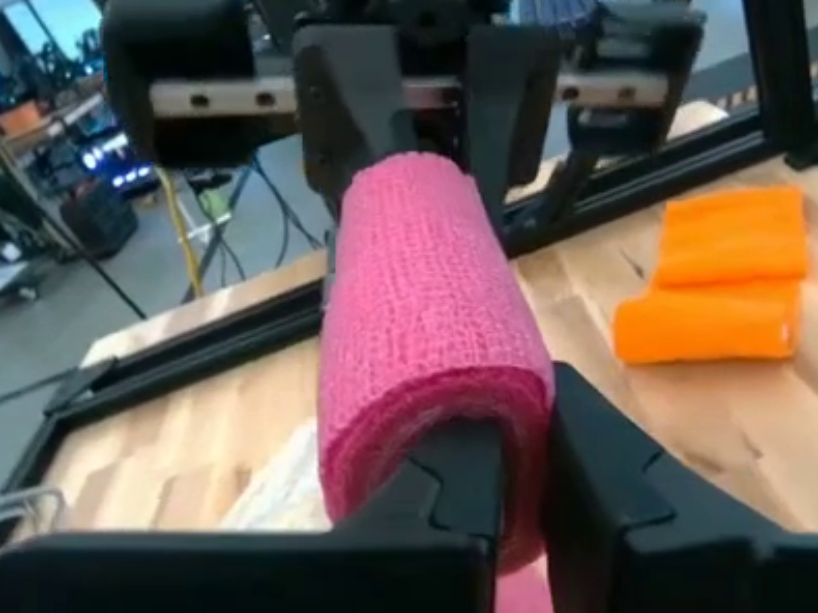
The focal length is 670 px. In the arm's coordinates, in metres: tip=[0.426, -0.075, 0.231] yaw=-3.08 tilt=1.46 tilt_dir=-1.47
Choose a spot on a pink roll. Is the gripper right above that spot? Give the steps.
Pink roll: pixel (435, 357)
Going straight down, the gripper lands at: (519, 398)
Error right in the picture ~ -0.005 m
Error up in the picture ~ -0.016 m (measured in the arm's xy plane; from this camera angle, the point appears above the landing spot)
Picture right, in the arm's axes = (cos(yaw), sin(yaw)) = (cos(-3.08), sin(-3.08)) = (-0.998, -0.062)
Picture up, in the arm's axes = (-sin(yaw), cos(yaw)) = (0.062, -0.998)
Move = error right * picture right + error up * picture up = -0.005 * (-0.998, -0.062) + (-0.016) * (0.062, -0.998) = (0.004, 0.016) m
Goal = tip + move = (0.426, -0.075) + (0.004, 0.016) = (0.430, -0.059) m
Distance to move = sqrt(0.004**2 + 0.016**2) = 0.016 m
Lined up (within 0.02 m)? 0.016 < 0.02, so yes
